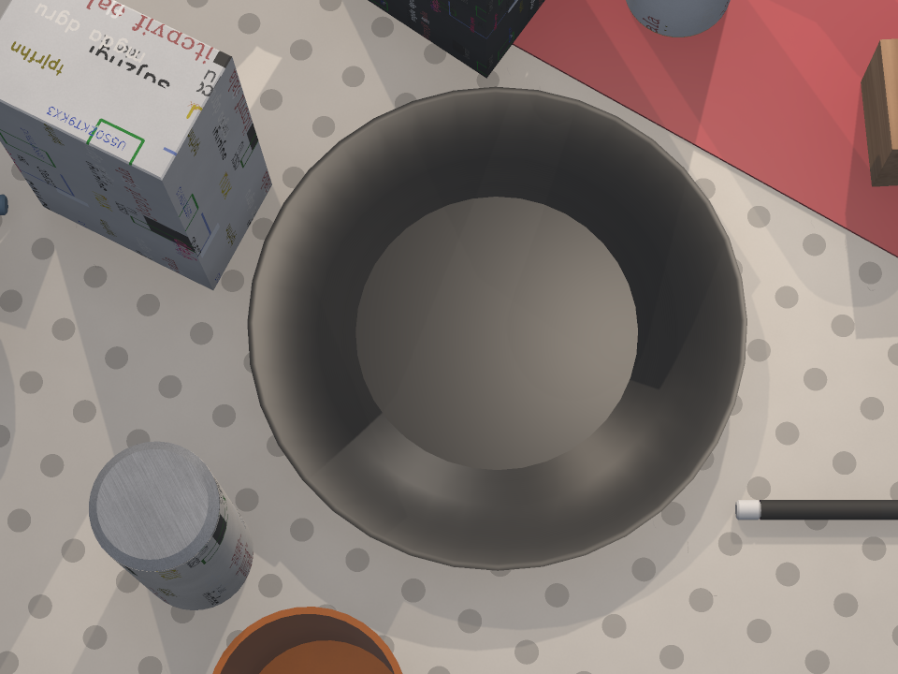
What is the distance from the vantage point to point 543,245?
1.011m

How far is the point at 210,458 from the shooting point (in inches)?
39.06

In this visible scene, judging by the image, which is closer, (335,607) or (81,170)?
(81,170)

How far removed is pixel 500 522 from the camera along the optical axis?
3.176 ft

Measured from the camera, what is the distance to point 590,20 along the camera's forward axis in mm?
1041

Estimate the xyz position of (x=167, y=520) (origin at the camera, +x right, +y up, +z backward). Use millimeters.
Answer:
(-113, -73, -849)

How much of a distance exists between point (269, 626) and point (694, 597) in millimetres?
208

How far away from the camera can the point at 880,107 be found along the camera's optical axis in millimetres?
986

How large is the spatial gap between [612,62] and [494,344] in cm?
15.4

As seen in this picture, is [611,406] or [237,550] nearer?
[237,550]

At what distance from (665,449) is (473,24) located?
0.215 m

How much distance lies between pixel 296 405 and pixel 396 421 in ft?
0.157

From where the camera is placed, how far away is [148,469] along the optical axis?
2.804 ft

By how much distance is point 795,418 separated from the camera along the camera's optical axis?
0.991 metres

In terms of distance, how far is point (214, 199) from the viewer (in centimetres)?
94.0

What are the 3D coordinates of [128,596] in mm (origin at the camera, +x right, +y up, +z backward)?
(-148, -120, -977)
